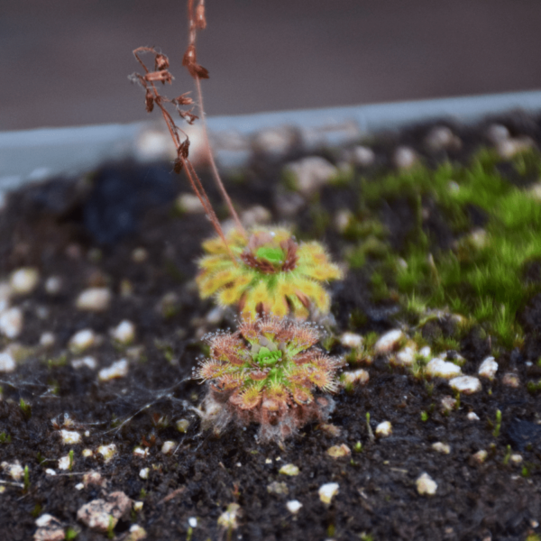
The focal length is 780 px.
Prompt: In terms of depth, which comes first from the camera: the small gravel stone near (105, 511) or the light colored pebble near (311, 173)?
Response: small gravel stone

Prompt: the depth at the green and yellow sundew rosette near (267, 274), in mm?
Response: 99

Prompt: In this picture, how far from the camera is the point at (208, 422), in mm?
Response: 93

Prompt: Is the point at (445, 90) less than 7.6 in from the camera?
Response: yep

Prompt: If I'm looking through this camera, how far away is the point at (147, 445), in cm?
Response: 9.1

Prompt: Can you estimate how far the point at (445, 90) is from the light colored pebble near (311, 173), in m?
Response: 0.032

